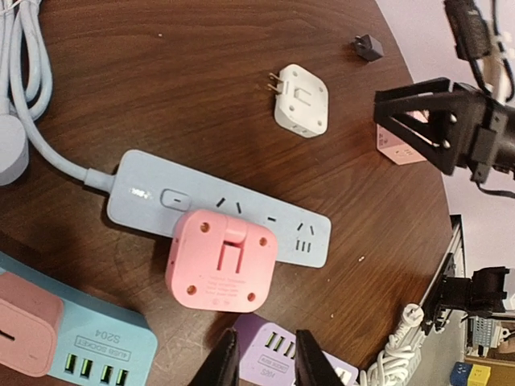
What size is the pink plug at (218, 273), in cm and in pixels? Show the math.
Physical size ≈ 5.6 cm
Edge pixels: (211, 309), (231, 217)
Apparent size = √((231 − 211)² + (309 − 217)²) = 94 px
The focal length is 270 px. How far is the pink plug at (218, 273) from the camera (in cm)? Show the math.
Depth = focal length × physical size ÷ apparent size = 270 × 5.6 ÷ 94 = 16.1 cm
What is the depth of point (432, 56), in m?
0.434
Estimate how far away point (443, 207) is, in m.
0.502
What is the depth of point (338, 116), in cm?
29.6
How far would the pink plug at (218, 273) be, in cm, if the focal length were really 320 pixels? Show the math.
Depth = focal length × physical size ÷ apparent size = 320 × 5.6 ÷ 94 = 19.1 cm
